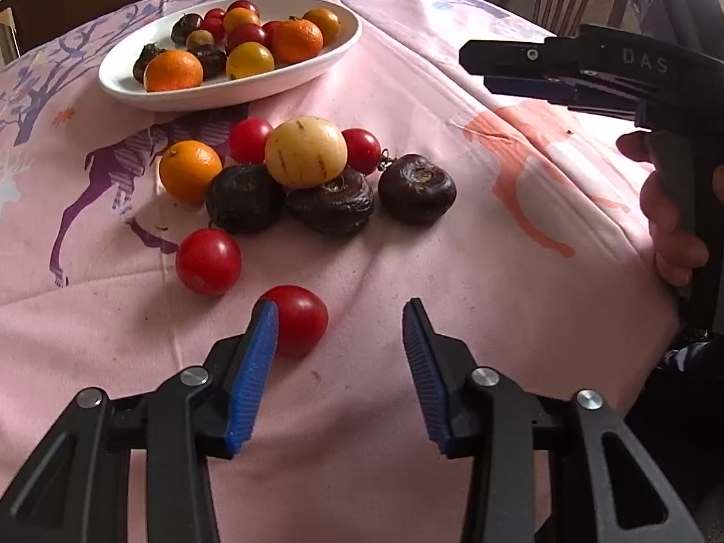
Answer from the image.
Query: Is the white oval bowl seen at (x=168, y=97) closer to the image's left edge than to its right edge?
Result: yes
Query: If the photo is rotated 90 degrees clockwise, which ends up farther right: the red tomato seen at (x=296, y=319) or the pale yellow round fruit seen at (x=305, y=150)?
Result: the pale yellow round fruit
